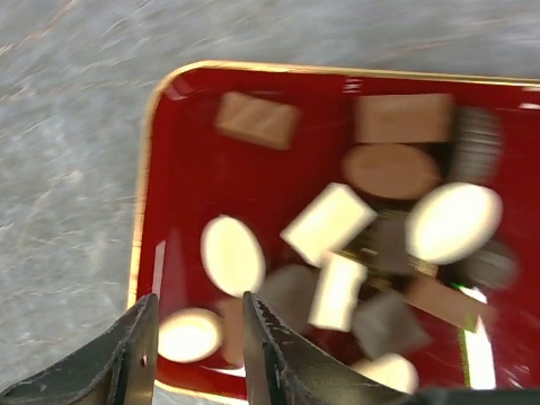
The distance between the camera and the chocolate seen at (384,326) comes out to 20.6 centimeters.
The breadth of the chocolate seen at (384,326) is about 2.8 centimeters.
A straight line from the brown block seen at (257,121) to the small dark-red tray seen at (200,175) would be 4.2 centimeters long.
